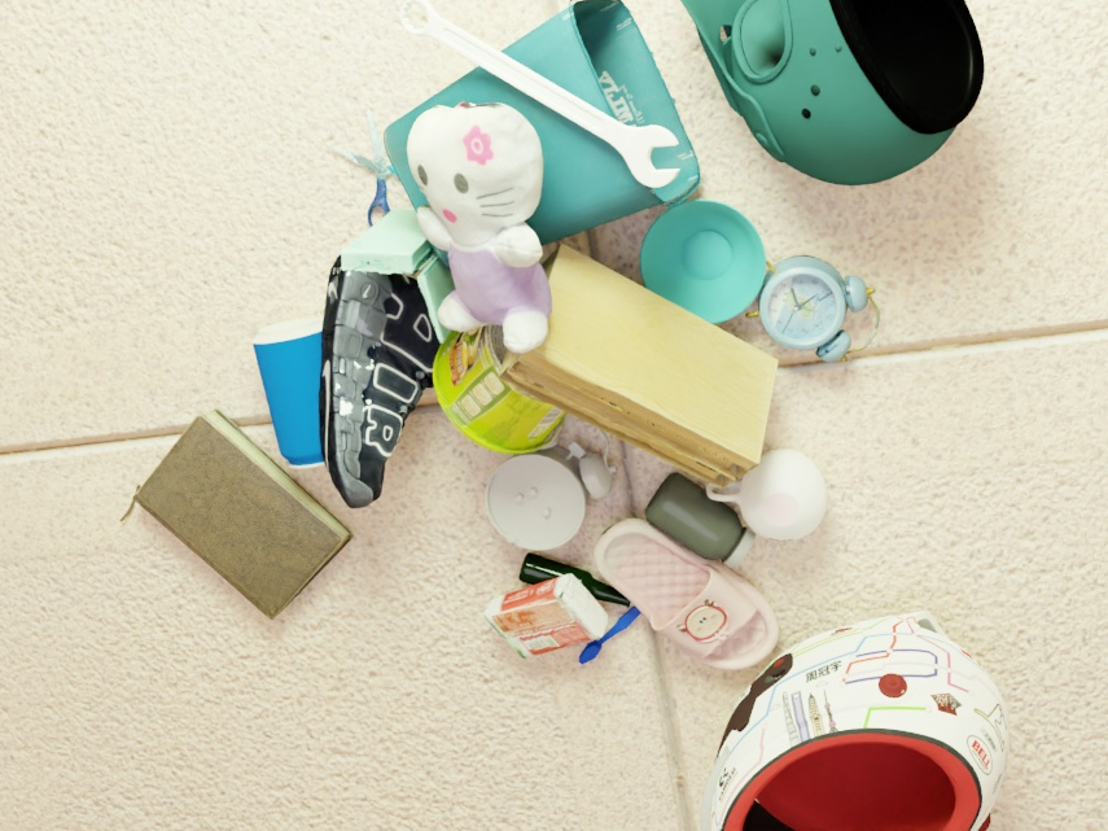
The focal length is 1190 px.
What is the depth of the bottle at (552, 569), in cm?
128.0
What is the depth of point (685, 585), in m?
1.22
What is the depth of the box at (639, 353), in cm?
111.8
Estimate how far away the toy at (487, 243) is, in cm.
98.5
